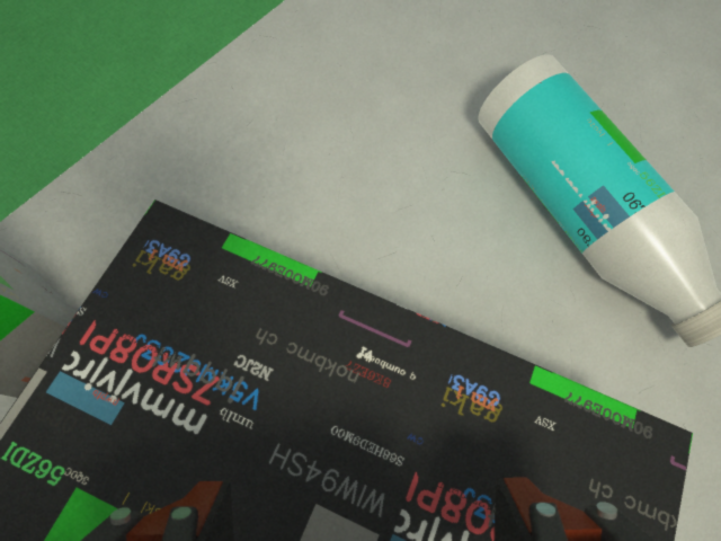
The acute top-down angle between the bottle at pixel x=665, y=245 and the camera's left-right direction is 60 deg.
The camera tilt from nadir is 21 deg.
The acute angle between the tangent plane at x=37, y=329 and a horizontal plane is 90 deg.
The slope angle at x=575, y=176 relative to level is 49 deg.
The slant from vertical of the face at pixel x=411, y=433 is 90 deg.
